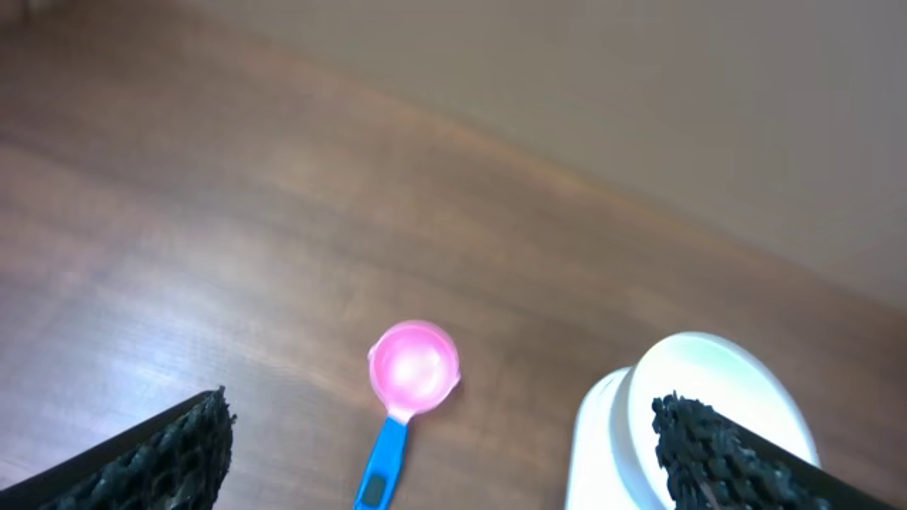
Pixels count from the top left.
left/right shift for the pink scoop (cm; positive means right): -3.7
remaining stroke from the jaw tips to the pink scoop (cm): 26.3
